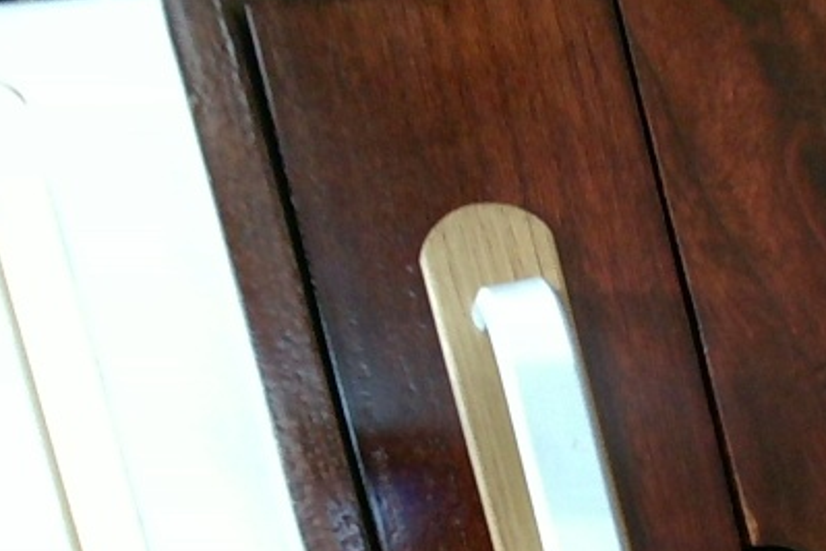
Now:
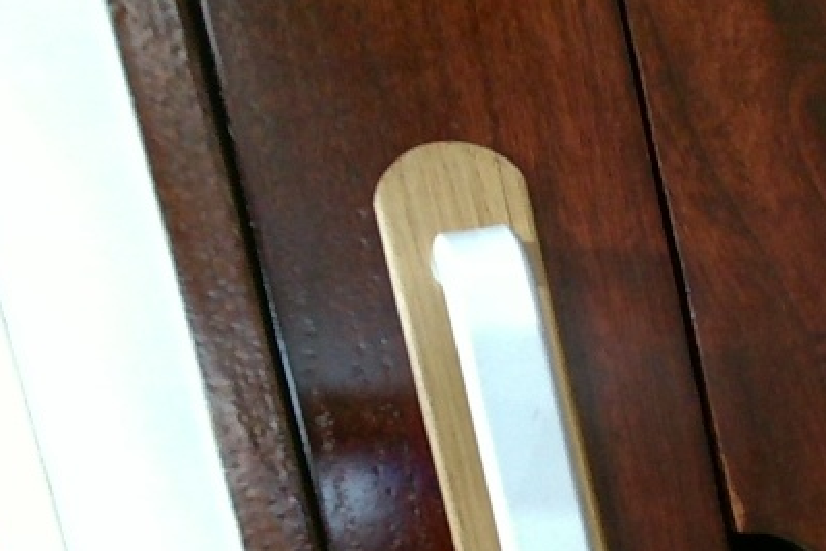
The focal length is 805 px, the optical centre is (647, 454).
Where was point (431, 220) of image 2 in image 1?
[471, 273]
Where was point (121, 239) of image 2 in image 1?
[199, 300]
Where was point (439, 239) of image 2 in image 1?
[483, 291]
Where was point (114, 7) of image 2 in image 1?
[194, 99]
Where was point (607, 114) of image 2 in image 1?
[623, 174]
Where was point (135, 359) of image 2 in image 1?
[213, 405]
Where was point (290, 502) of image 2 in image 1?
[351, 529]
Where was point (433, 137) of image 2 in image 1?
[471, 200]
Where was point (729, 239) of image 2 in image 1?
[736, 280]
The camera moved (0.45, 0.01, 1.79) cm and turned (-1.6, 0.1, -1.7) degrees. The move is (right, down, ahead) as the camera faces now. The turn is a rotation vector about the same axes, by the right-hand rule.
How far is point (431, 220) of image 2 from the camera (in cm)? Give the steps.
In image 1: (471, 273)
Lens distortion: small
Without the rotation = (471, 273) rotated by (1.6, -0.1, 1.7) degrees = (474, 244)
Shift in x = 474 - 431 = 43 px
Pixels from centre = 474 - 647 = -173 px
Depth = (focal length × move right - pixels from centre × move ahead) / shift = (805 × 0.45 - (-173) × 1.79) / 43 = (362.25 - (-309.67)) / 43 = 671.92 / 43 = 15.6 cm
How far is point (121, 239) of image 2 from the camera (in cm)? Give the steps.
In image 1: (199, 300)
Lens distortion: small
Without the rotation = (199, 300) rotated by (1.6, -0.1, 1.7) degrees = (200, 263)
Shift in x = 200 - 121 = 79 px
Pixels from centre = 200 - 647 = -447 px
Depth = (focal length × move right - pixels from centre × move ahead) / shift = (805 × 0.45 - (-447) × 1.79) / 79 = (362.25 - (-800.13)) / 79 = 1162.38 / 79 = 14.7 cm
